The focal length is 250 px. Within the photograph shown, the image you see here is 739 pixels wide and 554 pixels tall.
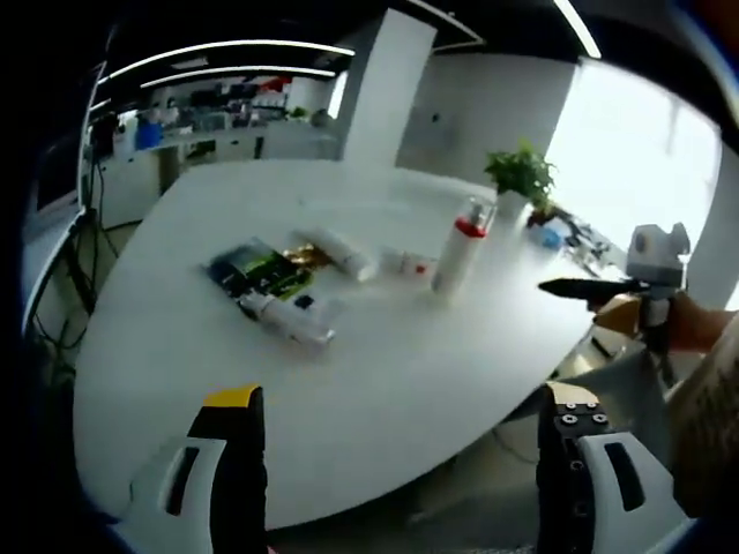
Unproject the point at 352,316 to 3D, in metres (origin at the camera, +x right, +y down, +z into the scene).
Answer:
(-0.050, 0.041, 0.305)

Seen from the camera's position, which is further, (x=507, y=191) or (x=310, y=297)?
(x=507, y=191)

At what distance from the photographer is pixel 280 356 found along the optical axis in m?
0.23

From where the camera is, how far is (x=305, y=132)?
1.00 m

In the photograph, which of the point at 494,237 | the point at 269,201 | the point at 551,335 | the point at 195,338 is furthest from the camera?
the point at 494,237

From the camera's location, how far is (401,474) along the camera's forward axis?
0.17 m

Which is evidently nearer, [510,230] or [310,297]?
[310,297]

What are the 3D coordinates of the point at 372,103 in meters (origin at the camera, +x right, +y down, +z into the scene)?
(-0.220, -2.005, 2.176)

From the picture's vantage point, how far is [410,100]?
7.620ft

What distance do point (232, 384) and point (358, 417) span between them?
0.418 feet

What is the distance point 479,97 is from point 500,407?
318.9cm

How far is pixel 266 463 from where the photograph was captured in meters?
0.14

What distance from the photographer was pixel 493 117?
7.003 feet

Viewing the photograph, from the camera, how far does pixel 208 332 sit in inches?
8.60

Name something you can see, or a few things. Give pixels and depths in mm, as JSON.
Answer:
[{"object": "worktop", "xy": [381, 381], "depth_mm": 242}, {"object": "green packet", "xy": [256, 270], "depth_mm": 318}, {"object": "potted plant", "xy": [522, 176], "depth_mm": 857}, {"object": "pump bottle", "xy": [458, 245], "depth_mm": 313}, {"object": "white tube", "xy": [342, 253], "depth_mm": 368}]

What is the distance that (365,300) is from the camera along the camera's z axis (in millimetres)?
334

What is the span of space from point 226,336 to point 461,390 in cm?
27.3

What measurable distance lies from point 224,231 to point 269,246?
0.12m
